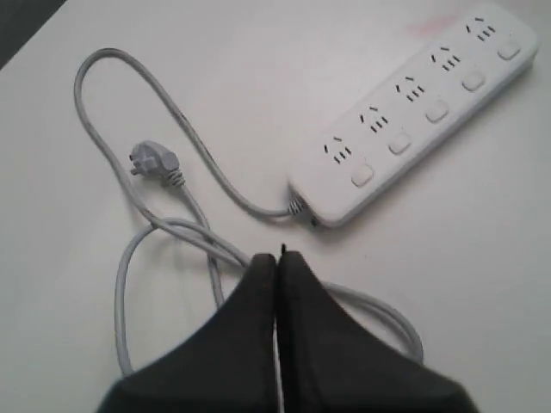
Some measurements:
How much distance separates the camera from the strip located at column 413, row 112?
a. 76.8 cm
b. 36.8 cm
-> b
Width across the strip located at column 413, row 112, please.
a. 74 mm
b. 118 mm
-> a
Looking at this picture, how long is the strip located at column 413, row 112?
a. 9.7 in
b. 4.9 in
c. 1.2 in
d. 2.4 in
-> a
